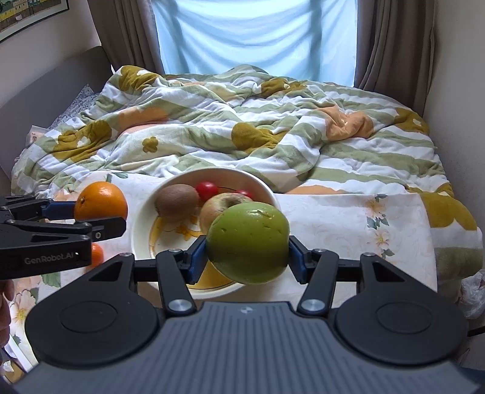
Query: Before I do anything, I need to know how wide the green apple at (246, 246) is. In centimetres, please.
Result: roughly 4.4 cm
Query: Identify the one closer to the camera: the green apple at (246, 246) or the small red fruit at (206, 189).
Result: the green apple
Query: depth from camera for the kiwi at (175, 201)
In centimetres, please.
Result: roughly 29.0 cm
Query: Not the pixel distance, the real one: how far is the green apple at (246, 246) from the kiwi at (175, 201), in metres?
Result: roughly 0.203 m
